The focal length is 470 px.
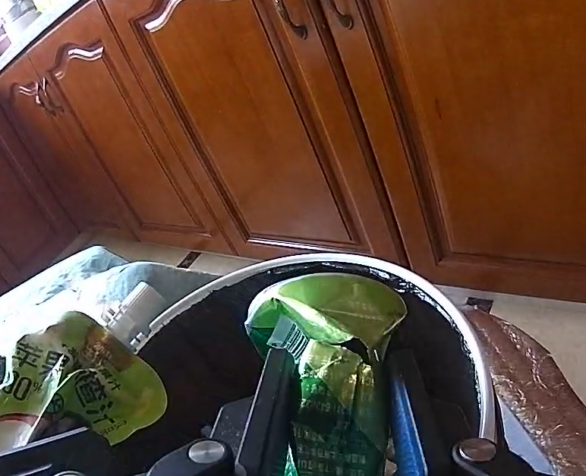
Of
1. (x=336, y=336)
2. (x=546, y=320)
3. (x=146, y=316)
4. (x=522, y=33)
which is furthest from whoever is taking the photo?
(x=546, y=320)

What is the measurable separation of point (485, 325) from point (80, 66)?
0.97 m

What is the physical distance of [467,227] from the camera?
686mm

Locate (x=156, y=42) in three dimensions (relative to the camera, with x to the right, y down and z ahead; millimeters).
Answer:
(-249, -348, 763)

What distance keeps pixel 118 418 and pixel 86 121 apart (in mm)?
1101

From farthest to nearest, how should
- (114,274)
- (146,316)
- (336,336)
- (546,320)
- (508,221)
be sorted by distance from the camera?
(546,320), (508,221), (114,274), (146,316), (336,336)

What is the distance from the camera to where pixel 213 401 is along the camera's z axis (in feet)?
0.90

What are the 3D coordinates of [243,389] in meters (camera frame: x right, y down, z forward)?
(-0.032, 0.095, 0.284)

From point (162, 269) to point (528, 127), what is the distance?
0.46 meters

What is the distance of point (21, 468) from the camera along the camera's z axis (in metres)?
0.11

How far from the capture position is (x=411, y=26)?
516 mm

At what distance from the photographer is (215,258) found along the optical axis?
1151 mm

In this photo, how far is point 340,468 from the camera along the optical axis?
10.1 centimetres

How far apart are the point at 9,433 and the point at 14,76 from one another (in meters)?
1.38

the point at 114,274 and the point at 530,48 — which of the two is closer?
the point at 114,274

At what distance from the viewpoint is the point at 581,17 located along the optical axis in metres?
0.39

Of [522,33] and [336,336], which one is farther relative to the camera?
[522,33]

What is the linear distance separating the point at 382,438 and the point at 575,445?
0.39 meters

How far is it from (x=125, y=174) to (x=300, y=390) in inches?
45.33

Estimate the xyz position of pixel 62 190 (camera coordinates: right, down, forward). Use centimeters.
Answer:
(-80.1, -16.2, 147.8)

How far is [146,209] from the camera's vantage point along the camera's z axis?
1222 mm

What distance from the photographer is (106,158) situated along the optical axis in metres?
1.16

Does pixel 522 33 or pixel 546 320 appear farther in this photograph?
pixel 546 320
